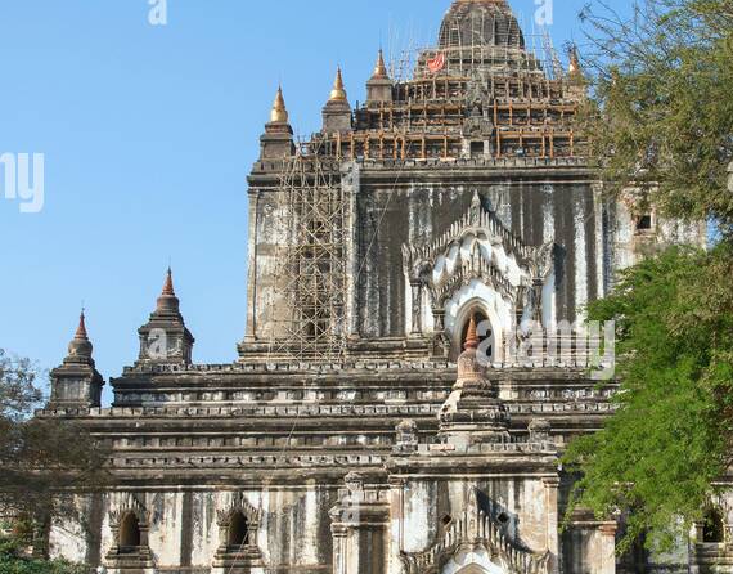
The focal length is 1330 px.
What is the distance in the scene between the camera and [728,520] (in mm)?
37174

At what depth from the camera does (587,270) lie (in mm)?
51171

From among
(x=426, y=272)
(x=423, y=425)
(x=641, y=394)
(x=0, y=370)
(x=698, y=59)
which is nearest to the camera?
(x=698, y=59)

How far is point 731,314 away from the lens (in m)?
20.7

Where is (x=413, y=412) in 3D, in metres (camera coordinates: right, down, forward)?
(1.58, 4.25, 45.06)

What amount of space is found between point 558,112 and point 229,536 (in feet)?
85.5

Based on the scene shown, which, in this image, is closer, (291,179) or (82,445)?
(82,445)

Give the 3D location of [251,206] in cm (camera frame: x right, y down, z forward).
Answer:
(-455, -319, 5510)

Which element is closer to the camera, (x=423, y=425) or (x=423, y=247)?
(x=423, y=425)

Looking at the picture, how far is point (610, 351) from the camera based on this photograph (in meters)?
41.5

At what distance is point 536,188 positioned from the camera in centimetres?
5253

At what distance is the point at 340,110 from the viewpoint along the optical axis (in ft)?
192

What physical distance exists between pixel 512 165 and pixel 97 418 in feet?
61.5

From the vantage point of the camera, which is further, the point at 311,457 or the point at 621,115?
the point at 311,457

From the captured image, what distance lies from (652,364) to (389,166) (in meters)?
31.4

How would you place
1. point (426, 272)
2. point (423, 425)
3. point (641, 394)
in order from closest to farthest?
point (641, 394), point (423, 425), point (426, 272)

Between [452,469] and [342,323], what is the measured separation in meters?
16.6

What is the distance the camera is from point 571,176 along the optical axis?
5236cm

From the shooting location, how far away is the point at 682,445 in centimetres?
2153

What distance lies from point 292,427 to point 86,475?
8523 millimetres

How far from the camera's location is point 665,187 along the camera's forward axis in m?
18.5

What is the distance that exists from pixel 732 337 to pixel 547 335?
28488 mm

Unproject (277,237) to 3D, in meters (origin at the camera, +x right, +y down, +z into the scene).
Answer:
(-3.49, -1.93, 54.28)
